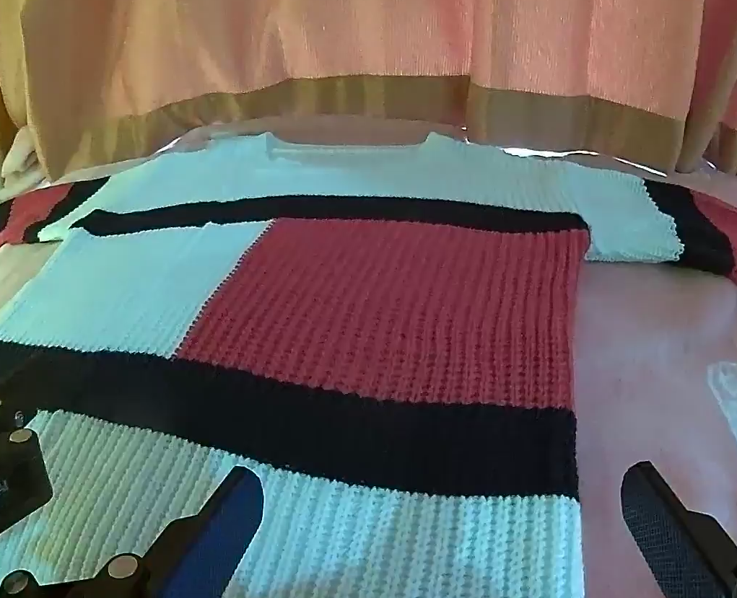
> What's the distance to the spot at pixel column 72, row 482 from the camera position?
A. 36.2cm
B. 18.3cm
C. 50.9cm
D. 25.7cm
B. 18.3cm
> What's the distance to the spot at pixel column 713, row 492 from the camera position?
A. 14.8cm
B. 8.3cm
A. 14.8cm
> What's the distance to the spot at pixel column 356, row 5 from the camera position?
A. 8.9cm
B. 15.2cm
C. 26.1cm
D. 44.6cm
D. 44.6cm
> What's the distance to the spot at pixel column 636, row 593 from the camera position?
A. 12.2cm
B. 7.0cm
A. 12.2cm
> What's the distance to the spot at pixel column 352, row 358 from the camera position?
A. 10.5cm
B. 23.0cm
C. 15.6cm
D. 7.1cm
B. 23.0cm
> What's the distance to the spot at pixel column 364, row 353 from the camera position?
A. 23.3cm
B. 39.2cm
A. 23.3cm
